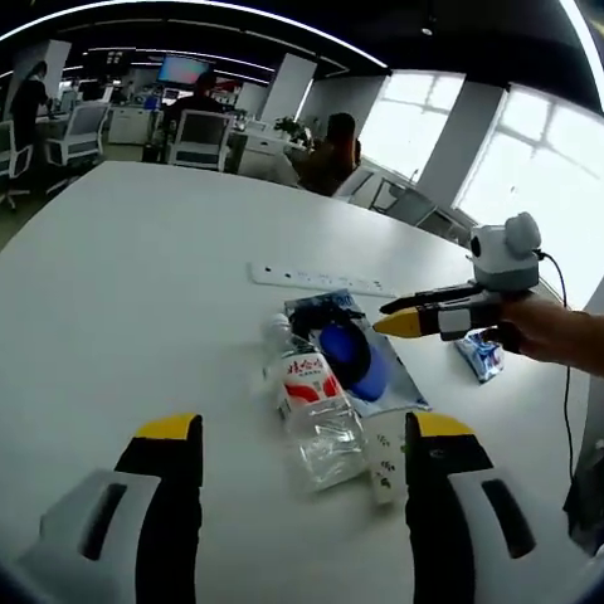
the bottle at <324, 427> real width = 0.055 m
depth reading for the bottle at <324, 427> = 0.191 m
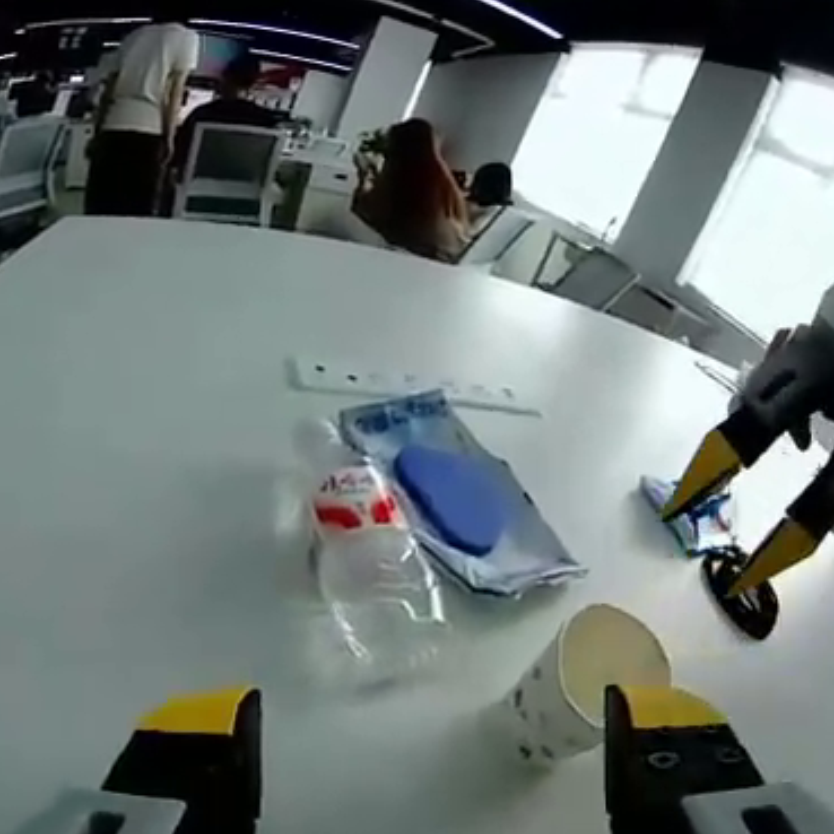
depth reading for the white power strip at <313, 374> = 0.451 m
